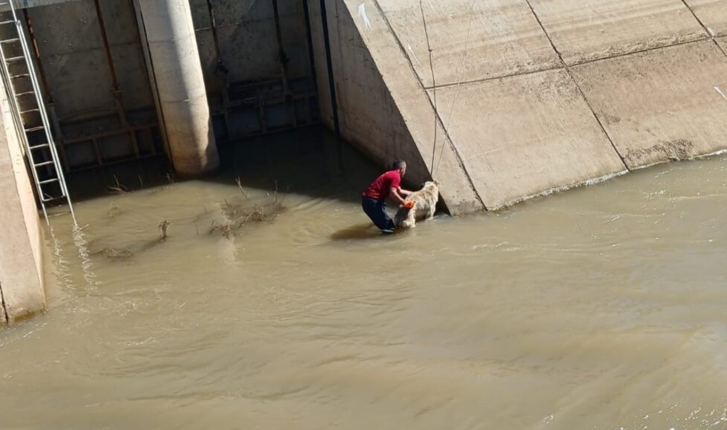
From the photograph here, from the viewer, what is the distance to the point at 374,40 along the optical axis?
12603 millimetres

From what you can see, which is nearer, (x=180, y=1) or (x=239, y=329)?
(x=239, y=329)

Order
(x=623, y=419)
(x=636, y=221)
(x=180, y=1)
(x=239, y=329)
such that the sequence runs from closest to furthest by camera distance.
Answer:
(x=623, y=419)
(x=239, y=329)
(x=636, y=221)
(x=180, y=1)

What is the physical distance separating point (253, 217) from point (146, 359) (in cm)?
365

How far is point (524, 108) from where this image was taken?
12210 mm

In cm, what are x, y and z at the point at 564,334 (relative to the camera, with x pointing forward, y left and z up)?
(805, -204, -121)

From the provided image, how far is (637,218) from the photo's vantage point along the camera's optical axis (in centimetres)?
1044

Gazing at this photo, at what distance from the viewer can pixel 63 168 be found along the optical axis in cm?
1404

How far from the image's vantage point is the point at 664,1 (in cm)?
1370

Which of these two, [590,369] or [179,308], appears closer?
[590,369]

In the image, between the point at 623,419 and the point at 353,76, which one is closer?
the point at 623,419

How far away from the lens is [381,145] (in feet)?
41.8

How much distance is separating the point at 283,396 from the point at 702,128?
8290mm

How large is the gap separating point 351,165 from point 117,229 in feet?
12.8

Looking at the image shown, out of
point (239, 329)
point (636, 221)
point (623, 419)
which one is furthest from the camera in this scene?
point (636, 221)

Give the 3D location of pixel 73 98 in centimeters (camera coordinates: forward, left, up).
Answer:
(1409, 514, 206)

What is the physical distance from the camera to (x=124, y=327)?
29.7 feet

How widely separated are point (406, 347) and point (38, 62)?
9009 millimetres

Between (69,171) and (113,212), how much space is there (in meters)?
2.22

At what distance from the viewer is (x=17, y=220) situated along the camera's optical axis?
986 centimetres

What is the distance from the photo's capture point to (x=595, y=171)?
11.7 metres

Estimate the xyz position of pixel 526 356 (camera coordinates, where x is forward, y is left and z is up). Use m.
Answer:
(7.79, -1.59, -1.38)

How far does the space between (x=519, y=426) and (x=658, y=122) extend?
7127 mm
